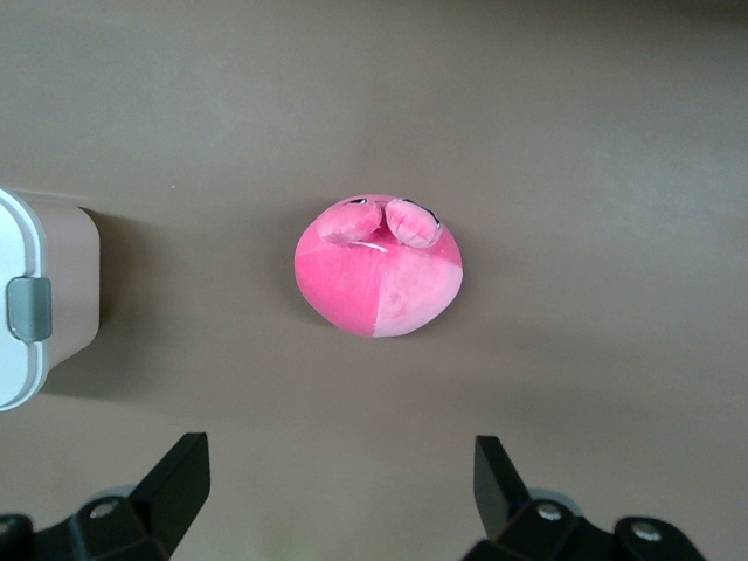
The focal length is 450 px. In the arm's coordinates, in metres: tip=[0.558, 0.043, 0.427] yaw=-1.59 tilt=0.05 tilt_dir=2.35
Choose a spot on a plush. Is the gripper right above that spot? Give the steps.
Plush: at (378, 263)
Spot straight below the gripper: (372, 299)
Offset right in the image ≈ 0.006 m
Offset up in the image ≈ 0.036 m
Image right, in the arm's axes = (cos(yaw), sin(yaw)) = (cos(-1.59), sin(-1.59)) = (-0.019, -1.000)
Image up, in the arm's axes = (-sin(yaw), cos(yaw)) = (1.000, -0.019)
Move = offset right × image right + offset up × image up = 0.006 × (-0.019, -1.000) + 0.036 × (1.000, -0.019) = (0.036, -0.007) m
Goal = tip + move = (0.558, 0.043) + (0.036, -0.007) = (0.594, 0.036) m
Length of the move = √(0.036² + (-0.007)²) = 0.037 m
Lined up (within 0.02 m)? 0.037 ≥ 0.02, so no
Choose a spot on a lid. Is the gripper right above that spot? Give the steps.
Lid: at (25, 286)
Spot straight below the gripper: (372, 299)
Offset right in the image ≈ -0.329 m
Offset up in the image ≈ 0.020 m
Image right, in the arm's axes = (cos(yaw), sin(yaw)) = (cos(-1.59), sin(-1.59)) = (-0.019, -1.000)
Image up, in the arm's axes = (-sin(yaw), cos(yaw)) = (1.000, -0.019)
Move = offset right × image right + offset up × image up = -0.329 × (-0.019, -1.000) + 0.020 × (1.000, -0.019) = (0.026, 0.329) m
Goal = tip + move = (0.558, 0.043) + (0.026, 0.329) = (0.584, 0.372) m
Length of the move = √(0.026² + 0.329²) = 0.330 m
Lined up (within 0.02 m)? 0.330 ≥ 0.02, so no
